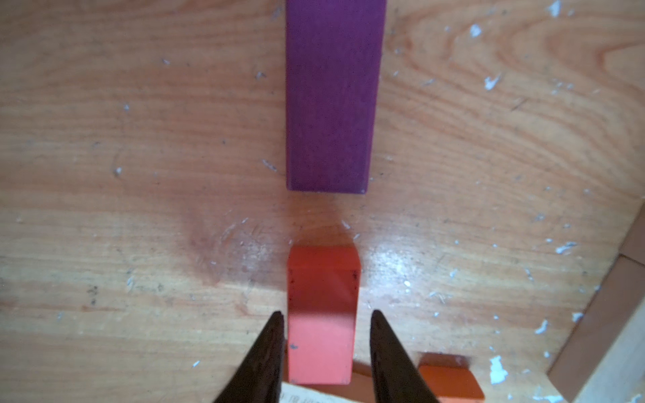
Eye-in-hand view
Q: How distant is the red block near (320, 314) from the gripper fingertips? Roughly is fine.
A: 1 centimeter.
